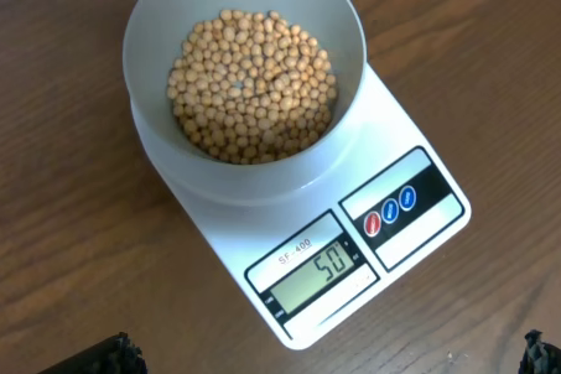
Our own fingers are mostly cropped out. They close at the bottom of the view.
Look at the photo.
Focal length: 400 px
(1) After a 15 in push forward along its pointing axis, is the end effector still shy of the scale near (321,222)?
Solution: no
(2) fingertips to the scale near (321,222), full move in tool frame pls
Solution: left by 0.3 in, then down by 1.5 in, then forward by 6.1 in
